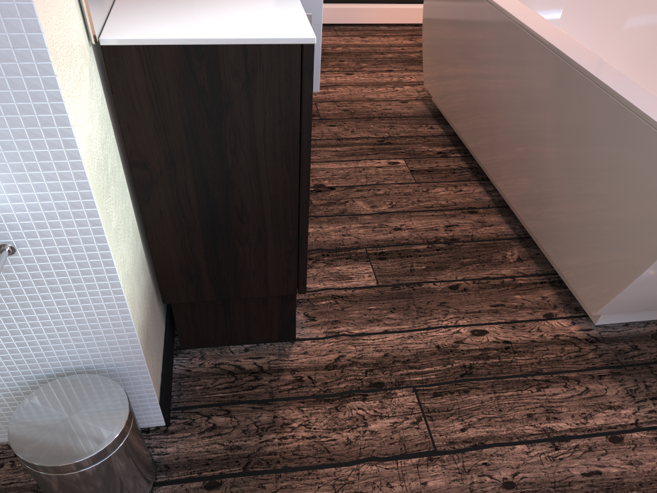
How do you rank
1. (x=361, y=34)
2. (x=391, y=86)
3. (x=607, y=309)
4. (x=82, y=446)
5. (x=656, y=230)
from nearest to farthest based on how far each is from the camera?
(x=82, y=446) < (x=656, y=230) < (x=607, y=309) < (x=391, y=86) < (x=361, y=34)

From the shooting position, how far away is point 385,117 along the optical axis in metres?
2.83

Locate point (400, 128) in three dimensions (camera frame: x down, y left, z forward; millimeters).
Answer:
(-679, -347, 2736)

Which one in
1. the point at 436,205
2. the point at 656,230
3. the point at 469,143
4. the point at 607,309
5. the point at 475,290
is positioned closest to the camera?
the point at 656,230

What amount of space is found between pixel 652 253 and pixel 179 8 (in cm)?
117

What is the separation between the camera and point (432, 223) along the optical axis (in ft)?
6.95

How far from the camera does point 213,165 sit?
116 cm

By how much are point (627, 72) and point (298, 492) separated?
7.03 feet

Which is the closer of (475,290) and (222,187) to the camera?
(222,187)

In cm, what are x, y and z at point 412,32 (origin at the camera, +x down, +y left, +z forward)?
(-163, -58, 391)

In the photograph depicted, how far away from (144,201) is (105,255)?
25 centimetres

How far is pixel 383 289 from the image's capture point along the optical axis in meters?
1.82

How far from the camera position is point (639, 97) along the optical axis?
139cm

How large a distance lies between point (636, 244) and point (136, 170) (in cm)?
117

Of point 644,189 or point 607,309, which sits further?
point 607,309

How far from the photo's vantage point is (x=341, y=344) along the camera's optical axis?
164cm

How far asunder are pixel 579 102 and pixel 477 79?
716 mm

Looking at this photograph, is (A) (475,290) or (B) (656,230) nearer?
(B) (656,230)

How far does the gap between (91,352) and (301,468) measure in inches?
21.6

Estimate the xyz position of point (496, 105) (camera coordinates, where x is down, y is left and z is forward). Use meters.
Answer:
(-0.60, -0.61, 2.08)

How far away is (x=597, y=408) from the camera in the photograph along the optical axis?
1506 millimetres

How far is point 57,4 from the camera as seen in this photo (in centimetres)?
79

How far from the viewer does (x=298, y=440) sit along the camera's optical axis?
1398mm
